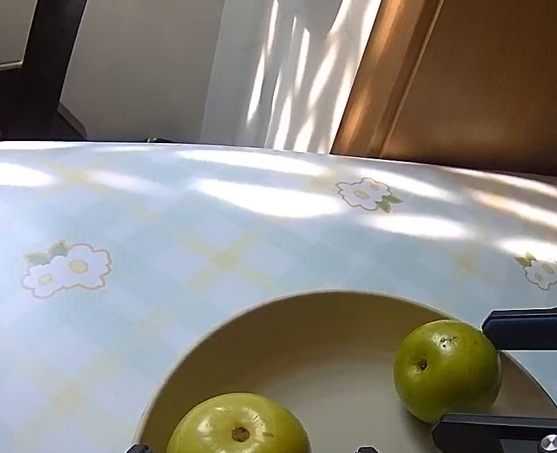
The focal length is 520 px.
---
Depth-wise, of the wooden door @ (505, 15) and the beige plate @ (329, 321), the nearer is the beige plate.
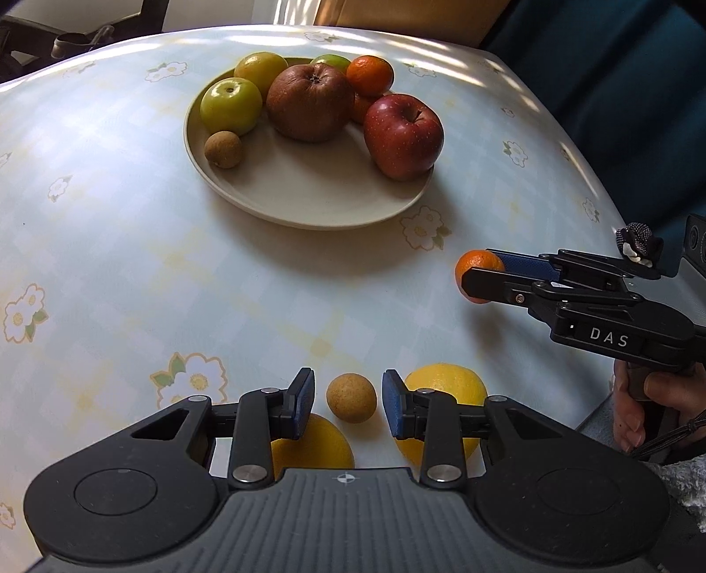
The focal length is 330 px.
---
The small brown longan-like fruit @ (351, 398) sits 17 cm from the camera.
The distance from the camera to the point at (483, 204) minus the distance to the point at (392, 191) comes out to 4 cm.
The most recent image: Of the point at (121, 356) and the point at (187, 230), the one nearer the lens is the point at (121, 356).
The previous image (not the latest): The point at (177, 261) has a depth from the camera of 27 cm.
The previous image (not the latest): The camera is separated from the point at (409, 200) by 36 cm.
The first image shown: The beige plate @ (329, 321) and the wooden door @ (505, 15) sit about 31 cm from each other.
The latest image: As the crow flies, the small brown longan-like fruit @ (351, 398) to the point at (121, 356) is 14 cm.
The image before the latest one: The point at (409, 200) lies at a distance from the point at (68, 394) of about 26 cm.
